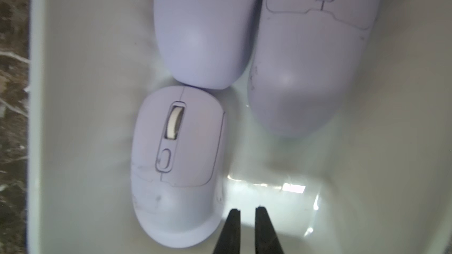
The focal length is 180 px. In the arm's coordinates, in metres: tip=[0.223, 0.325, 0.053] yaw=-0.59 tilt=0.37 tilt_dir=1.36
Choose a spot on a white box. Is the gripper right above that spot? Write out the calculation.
White box: pixel (76, 67)
Where the gripper would land: (256, 180)
Gap right in the image ~ -0.077 m
Gap up in the image ~ 0.072 m
Image right, in the arm's axes = (cos(yaw), sin(yaw)) = (cos(-0.59), sin(-0.59)) = (0.831, -0.556)
Image up, in the arm's axes = (-sin(yaw), cos(yaw)) = (0.556, 0.831)
Move = gap right * image right + gap up * image up = -0.077 * (0.831, -0.556) + 0.072 * (0.556, 0.831) = (-0.024, 0.103) m
Target = tip + move = (0.223, 0.325) + (-0.024, 0.103) = (0.199, 0.428) m
Distance to move = sqrt((-0.024)**2 + 0.103**2) = 0.106 m
Lined up (within 0.02 m)? 0.106 >= 0.02, so no
